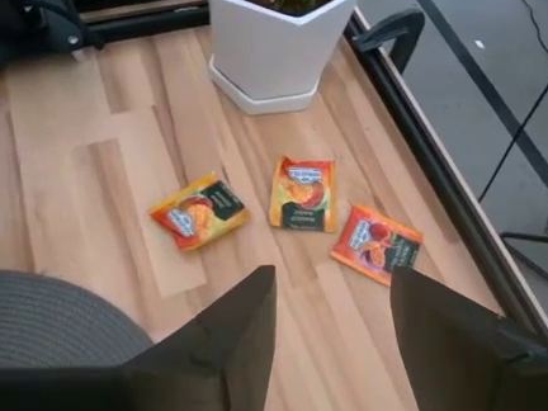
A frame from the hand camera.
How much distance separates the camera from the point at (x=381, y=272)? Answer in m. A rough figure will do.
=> I'd say 0.38 meters.
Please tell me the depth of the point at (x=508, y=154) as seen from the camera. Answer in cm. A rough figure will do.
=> It's about 148 centimeters away.
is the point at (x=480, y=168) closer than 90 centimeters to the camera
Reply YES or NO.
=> NO
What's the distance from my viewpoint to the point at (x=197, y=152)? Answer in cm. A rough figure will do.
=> 43 centimeters, roughly.
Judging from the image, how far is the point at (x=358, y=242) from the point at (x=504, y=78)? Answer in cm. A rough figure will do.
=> I'd say 165 centimeters.
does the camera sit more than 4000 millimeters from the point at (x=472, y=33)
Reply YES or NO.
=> NO
